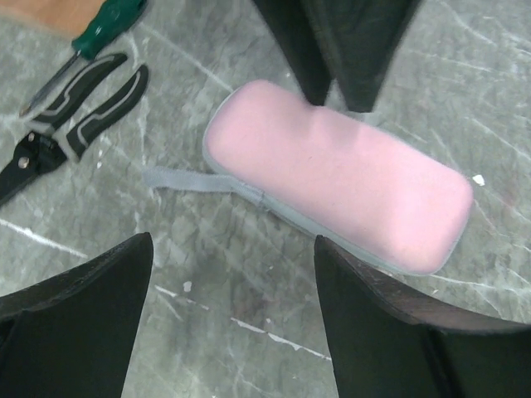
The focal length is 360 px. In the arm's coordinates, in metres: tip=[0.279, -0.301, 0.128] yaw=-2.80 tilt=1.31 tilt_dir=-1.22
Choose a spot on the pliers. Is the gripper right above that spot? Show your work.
Pliers: pixel (41, 152)
Going straight down, the gripper lands at: (240, 291)
Error right in the image ≈ -0.160 m
Error up in the image ≈ 0.102 m
Image right, in the arm's axes = (cos(yaw), sin(yaw)) = (cos(-2.80), sin(-2.80)) = (-0.942, -0.335)
Image up, in the arm's axes = (-sin(yaw), cos(yaw)) = (0.335, -0.942)
Move = error right · image right + error up · image up = -0.160 · (-0.942, -0.335) + 0.102 · (0.335, -0.942) = (0.185, -0.042) m
Goal = tip + move = (0.279, -0.301) + (0.185, -0.042) = (0.464, -0.343) m
Length of the move = √(0.185² + (-0.042)²) = 0.190 m
Lined up (within 0.02 m)? 0.190 ≥ 0.02, so no
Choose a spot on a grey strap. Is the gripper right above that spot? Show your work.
Grey strap: pixel (161, 177)
Going straight down, the gripper lands at: (240, 291)
Error right in the image ≈ -0.063 m
Error up in the image ≈ 0.084 m
Image right, in the arm's axes = (cos(yaw), sin(yaw)) = (cos(-2.80), sin(-2.80)) = (-0.942, -0.335)
Image up, in the arm's axes = (-sin(yaw), cos(yaw)) = (0.335, -0.942)
Move = error right · image right + error up · image up = -0.063 · (-0.942, -0.335) + 0.084 · (0.335, -0.942) = (0.087, -0.058) m
Goal = tip + move = (0.279, -0.301) + (0.087, -0.058) = (0.366, -0.359) m
Length of the move = √(0.087² + (-0.058)²) = 0.105 m
Lined up (within 0.02 m)? 0.105 ≥ 0.02, so no
